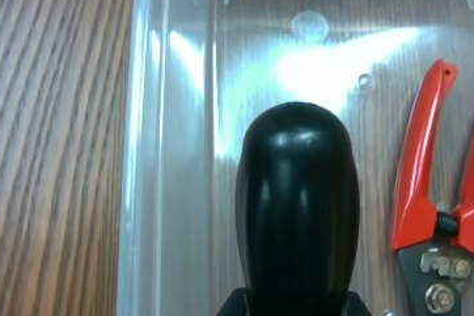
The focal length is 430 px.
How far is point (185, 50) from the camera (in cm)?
21.3
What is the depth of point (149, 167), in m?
0.195
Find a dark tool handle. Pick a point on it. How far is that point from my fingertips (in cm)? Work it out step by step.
Where the fingertips would meet: at (293, 310), depth ≈ 9.5 cm
Dark tool handle: at (296, 171), depth ≈ 6.6 cm
Forward = object depth − fingertip depth = 6.6 − 9.5 = -2.9 cm
Right of the fingertips ≈ 0.0 cm
Down from the fingertips ≈ -3.2 cm
Distance = √(forward² + right² + down²) = √((-2.9)² + 0.0² + (-3.2)²) = 4.3 cm
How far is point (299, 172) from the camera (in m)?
0.066
